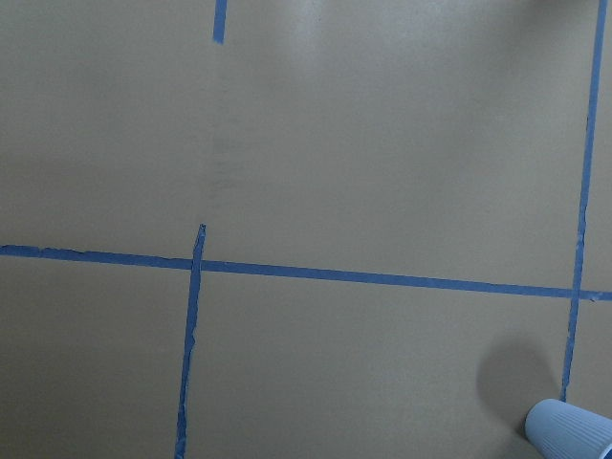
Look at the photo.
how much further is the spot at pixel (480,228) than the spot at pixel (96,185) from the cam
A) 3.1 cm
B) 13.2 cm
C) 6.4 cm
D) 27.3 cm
C
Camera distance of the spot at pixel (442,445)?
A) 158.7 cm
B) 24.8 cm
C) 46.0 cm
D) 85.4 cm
C
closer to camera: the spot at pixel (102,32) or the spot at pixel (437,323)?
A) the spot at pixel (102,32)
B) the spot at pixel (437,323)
A
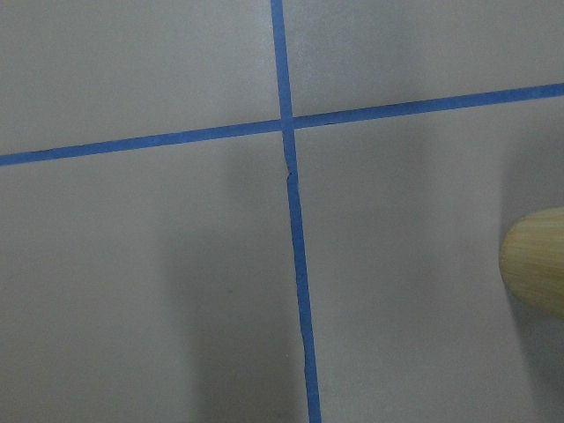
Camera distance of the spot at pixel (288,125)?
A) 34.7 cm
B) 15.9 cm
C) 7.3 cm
A
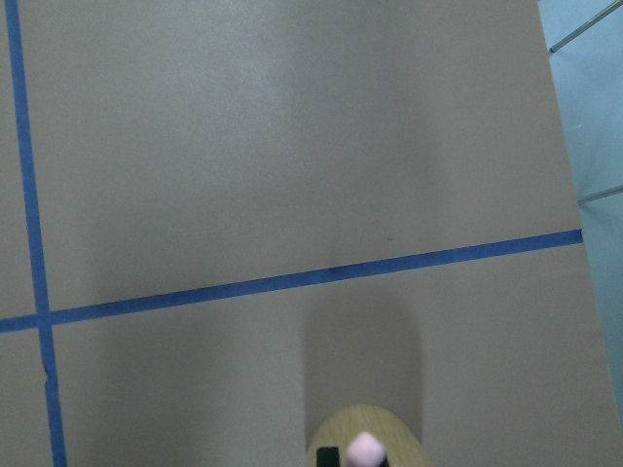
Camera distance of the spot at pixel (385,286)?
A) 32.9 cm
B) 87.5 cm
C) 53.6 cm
A
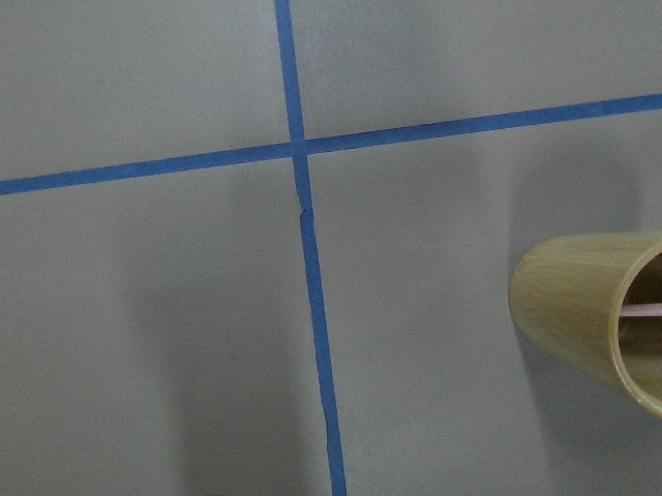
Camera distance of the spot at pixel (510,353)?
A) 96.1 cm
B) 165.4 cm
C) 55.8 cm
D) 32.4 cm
D
